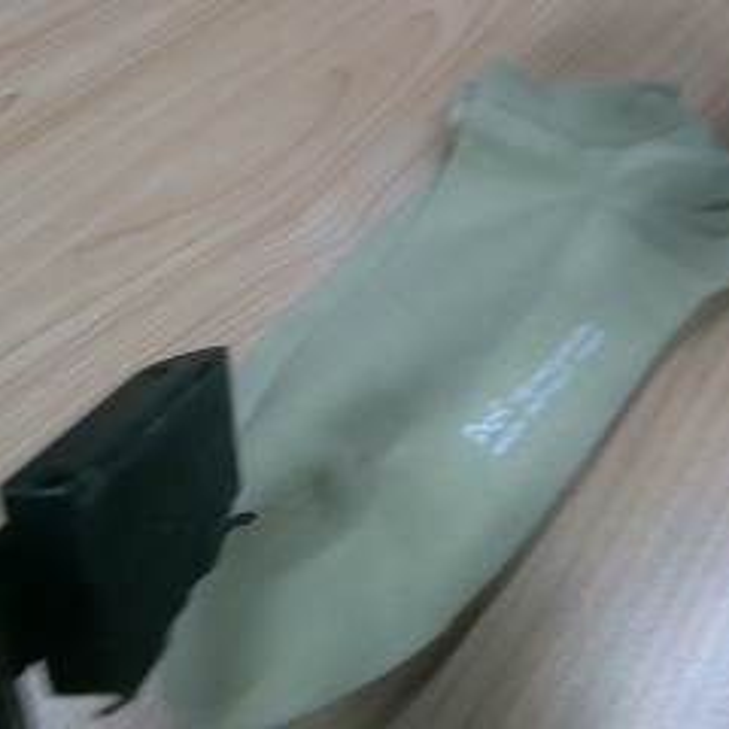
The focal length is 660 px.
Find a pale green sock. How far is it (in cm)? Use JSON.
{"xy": [435, 387], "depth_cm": 16.1}
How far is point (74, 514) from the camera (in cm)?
6.2
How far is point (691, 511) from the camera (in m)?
0.15
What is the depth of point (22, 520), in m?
0.06
